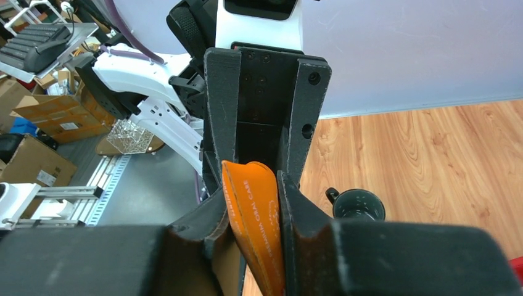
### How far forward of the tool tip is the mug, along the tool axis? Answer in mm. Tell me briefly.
Roughly 167 mm.

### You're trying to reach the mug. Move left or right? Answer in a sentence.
That's right.

